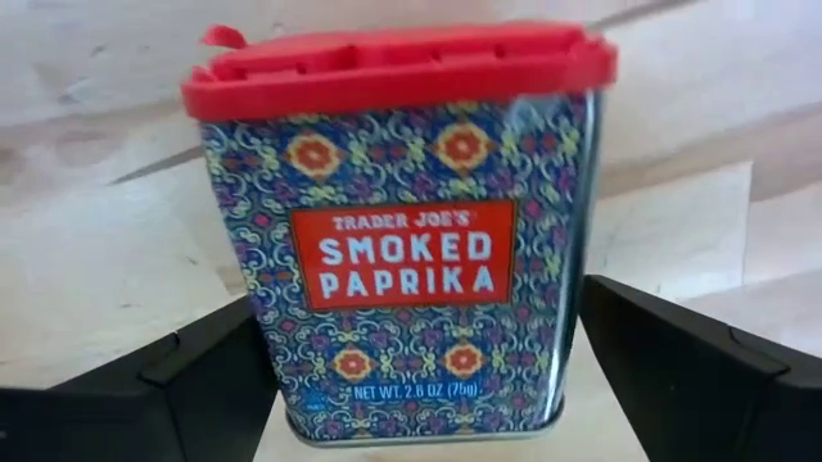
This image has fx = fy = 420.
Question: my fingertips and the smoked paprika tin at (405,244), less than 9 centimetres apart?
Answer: Yes

